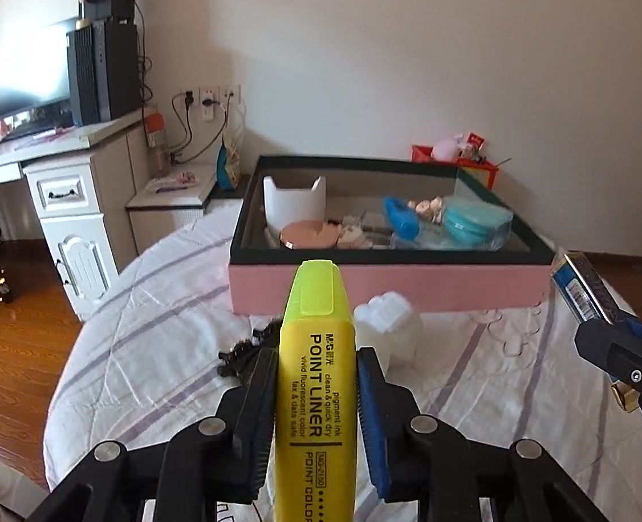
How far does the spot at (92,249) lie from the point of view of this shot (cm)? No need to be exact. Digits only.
101
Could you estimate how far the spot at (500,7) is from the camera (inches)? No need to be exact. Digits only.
43
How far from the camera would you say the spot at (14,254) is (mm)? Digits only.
1532
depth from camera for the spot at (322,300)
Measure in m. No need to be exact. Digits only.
0.12
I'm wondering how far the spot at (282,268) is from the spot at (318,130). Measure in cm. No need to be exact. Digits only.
126
